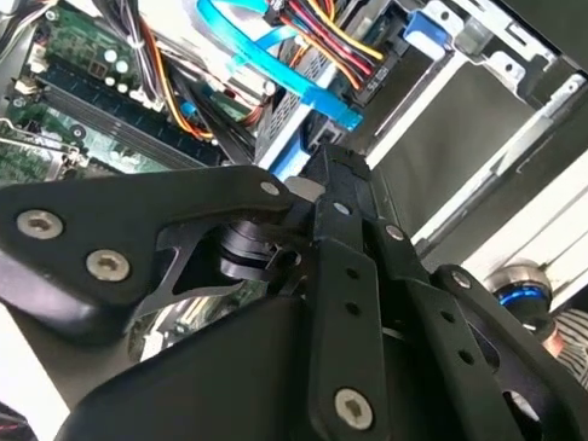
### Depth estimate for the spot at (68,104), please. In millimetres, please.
That's 324 mm.

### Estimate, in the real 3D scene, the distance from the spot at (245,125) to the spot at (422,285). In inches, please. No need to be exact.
Just about 9 in.

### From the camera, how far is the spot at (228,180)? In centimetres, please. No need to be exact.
I'd say 11 cm.

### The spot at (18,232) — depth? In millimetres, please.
69 mm, roughly.

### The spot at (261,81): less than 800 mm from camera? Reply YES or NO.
YES

